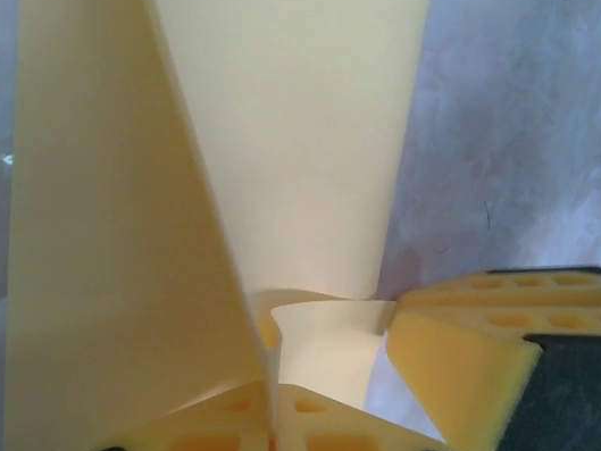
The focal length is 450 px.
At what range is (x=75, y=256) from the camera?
74 mm

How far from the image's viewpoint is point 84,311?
0.08 meters

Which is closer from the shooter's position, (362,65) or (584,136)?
(362,65)

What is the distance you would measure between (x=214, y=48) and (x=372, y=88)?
0.05m

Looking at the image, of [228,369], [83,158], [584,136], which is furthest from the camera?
[584,136]

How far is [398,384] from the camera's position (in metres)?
0.15

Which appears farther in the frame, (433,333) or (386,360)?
(386,360)

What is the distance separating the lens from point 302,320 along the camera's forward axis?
0.380 feet

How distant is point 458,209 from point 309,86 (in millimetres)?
82

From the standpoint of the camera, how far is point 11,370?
0.230 feet

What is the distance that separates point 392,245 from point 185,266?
0.07 m

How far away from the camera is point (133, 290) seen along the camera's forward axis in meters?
0.08

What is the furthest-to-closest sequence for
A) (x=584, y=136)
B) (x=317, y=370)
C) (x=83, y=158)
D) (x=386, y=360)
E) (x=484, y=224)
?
1. (x=584, y=136)
2. (x=484, y=224)
3. (x=386, y=360)
4. (x=317, y=370)
5. (x=83, y=158)

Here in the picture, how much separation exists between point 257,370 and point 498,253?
125 mm

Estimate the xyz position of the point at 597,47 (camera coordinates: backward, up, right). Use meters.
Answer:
(-0.223, 0.084, 0.140)

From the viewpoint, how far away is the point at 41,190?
6.9cm

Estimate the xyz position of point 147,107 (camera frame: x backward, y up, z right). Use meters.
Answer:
(-0.079, 0.021, -0.027)

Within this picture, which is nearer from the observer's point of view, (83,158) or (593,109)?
(83,158)

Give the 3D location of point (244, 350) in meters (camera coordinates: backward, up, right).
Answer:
(-0.105, -0.030, -0.013)

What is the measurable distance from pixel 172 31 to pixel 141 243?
0.128ft

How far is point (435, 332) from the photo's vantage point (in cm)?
11.3

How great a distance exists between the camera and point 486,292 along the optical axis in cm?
12.9

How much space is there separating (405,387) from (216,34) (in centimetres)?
13.0
